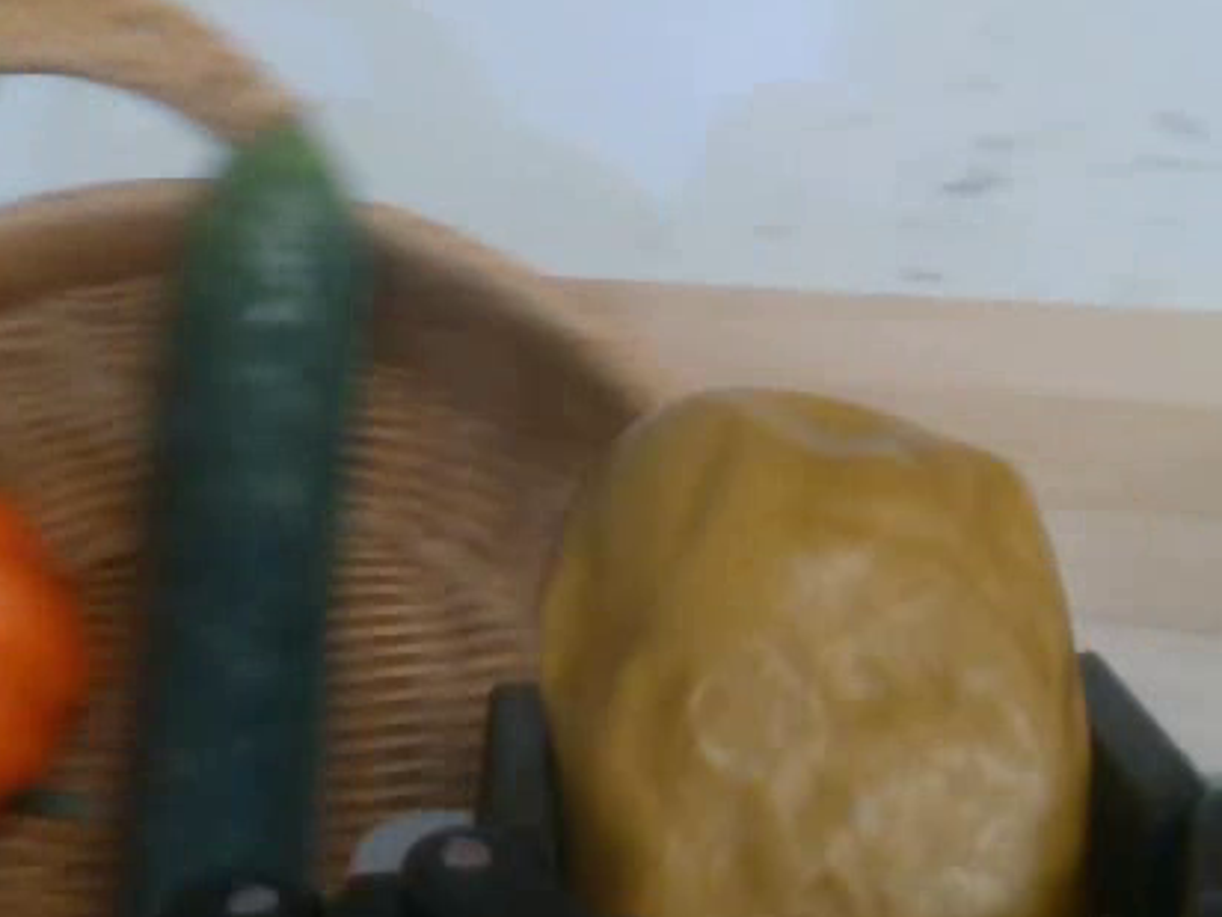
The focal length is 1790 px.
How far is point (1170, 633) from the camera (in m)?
0.35
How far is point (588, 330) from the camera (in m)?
0.32
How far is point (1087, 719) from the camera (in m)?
0.16
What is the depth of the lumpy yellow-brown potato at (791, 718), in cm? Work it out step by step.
True size ≈ 4.7 cm
Endpoints: (555, 731), (1083, 704)
Size in pixels = sqrt((1083 - 555)^2 + (731 - 704)^2) = 529 px
Depth = focal length * true size / size in pixels = 1790 * 4.7 / 529 = 15.9 cm
